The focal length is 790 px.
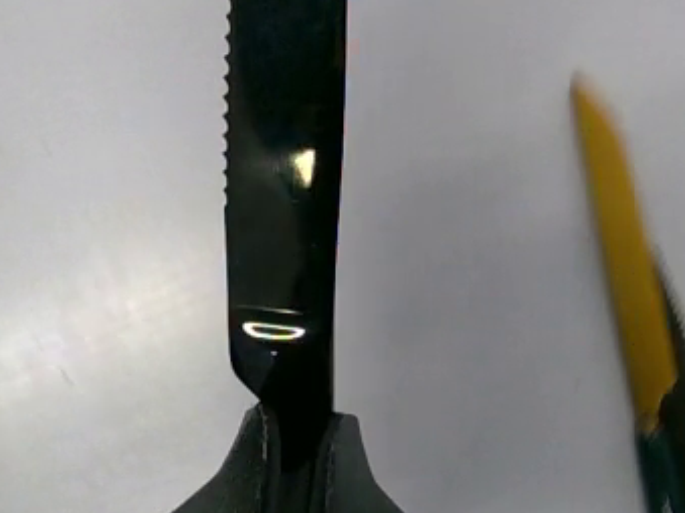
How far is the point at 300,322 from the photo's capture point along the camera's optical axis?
4.77 inches

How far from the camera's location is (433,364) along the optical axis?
0.840ft

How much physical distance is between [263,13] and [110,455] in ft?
0.598

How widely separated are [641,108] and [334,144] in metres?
0.176

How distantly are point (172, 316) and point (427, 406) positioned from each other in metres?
0.087

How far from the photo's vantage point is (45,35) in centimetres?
25.2

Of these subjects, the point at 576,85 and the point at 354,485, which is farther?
the point at 576,85

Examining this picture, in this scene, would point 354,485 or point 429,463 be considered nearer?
point 354,485

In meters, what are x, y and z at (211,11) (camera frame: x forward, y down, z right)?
(0.254, -0.076, -0.041)

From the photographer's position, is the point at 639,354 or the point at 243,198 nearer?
the point at 243,198

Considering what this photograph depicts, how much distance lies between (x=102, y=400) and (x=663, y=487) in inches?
7.29

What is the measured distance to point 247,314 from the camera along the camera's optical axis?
0.121 meters

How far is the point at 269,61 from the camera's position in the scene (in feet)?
0.370

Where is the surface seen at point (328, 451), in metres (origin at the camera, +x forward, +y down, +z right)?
(0.116, 0.029, -0.002)

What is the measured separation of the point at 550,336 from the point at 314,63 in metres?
0.170

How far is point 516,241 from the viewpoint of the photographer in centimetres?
25.7

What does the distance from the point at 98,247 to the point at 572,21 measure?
167 millimetres

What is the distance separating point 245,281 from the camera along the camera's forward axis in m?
0.120

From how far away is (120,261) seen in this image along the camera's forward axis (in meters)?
0.252

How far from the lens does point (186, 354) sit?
25.3 centimetres

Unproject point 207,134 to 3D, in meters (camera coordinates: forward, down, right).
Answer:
(0.254, -0.038, -0.043)
